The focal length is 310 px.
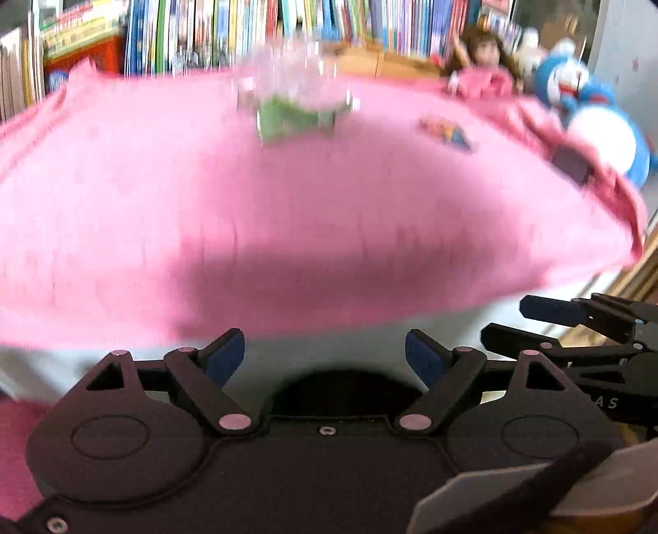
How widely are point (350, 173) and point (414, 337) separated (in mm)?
172

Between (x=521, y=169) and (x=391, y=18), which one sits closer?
(x=521, y=169)

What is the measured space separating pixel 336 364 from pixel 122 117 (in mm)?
465

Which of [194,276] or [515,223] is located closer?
[194,276]

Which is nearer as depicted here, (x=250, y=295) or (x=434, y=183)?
(x=250, y=295)

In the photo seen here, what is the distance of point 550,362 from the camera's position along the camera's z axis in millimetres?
74

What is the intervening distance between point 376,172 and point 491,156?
8.61 inches

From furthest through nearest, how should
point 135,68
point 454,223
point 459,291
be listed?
point 135,68, point 459,291, point 454,223

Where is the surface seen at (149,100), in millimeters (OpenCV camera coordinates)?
(-294, -262, 394)

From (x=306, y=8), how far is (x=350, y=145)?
0.549 meters

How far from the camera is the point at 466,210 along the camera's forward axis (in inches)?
9.29

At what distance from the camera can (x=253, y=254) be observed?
7.07 inches

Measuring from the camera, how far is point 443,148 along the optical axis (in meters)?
0.344

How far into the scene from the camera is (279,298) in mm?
204

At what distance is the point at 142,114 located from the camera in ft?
1.122

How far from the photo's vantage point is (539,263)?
0.251 meters

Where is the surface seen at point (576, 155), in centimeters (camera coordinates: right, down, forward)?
(40.0, -16.6, 34.9)

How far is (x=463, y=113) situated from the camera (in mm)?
530

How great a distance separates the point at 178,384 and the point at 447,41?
91.7cm

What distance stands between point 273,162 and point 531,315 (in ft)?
0.830

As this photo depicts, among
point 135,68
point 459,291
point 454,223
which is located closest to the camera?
point 454,223

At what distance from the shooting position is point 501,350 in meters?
0.173

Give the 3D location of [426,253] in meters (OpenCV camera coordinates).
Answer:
(0.070, -0.004, 0.208)
